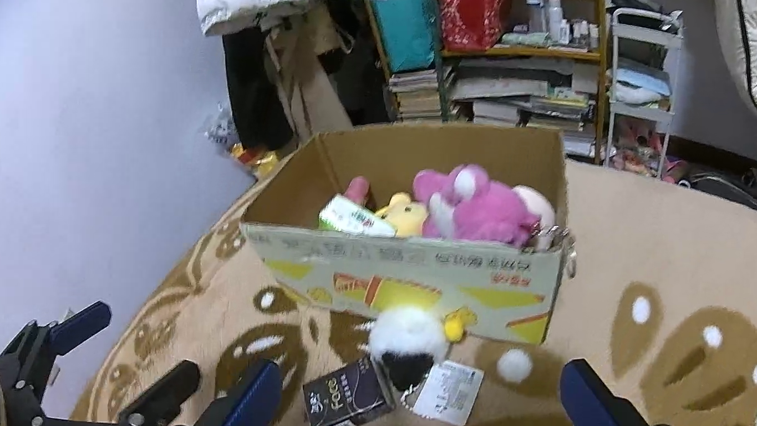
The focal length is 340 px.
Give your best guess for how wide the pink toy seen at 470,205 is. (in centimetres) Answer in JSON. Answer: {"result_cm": 4.4}
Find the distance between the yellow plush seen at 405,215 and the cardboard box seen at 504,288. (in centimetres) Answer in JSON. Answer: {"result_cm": 14.0}
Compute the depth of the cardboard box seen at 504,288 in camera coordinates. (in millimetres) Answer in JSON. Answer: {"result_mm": 212}
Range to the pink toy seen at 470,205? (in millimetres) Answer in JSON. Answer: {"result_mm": 198}
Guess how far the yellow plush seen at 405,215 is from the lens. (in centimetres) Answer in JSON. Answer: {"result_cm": 31.9}
